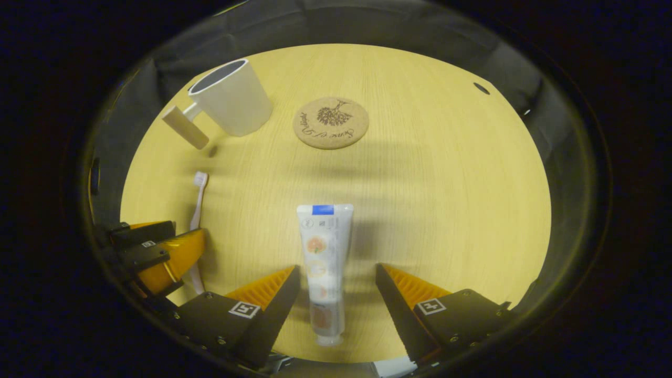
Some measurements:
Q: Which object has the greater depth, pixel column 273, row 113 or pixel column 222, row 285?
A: pixel column 273, row 113
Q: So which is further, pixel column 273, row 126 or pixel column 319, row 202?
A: pixel column 273, row 126
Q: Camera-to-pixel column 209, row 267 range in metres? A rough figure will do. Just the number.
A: 0.17
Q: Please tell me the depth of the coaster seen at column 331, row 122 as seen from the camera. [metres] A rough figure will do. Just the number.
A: 0.20
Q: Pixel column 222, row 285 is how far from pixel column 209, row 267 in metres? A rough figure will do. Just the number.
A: 0.03
